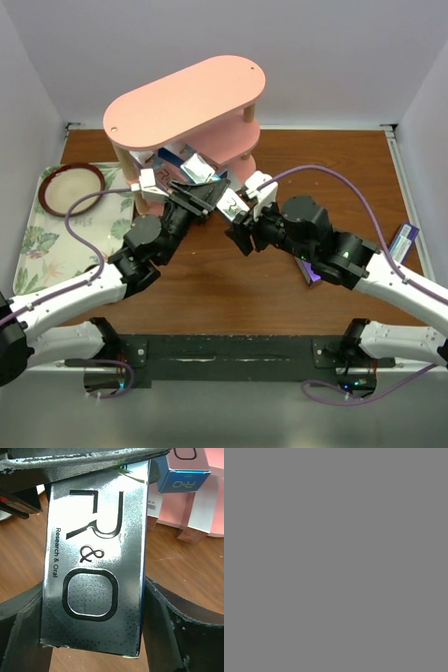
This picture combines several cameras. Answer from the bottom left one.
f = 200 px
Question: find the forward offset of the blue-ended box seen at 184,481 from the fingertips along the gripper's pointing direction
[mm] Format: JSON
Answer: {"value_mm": 128}

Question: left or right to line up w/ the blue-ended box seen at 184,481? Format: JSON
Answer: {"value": "right"}

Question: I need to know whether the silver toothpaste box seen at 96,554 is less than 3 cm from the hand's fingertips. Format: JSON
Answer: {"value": false}

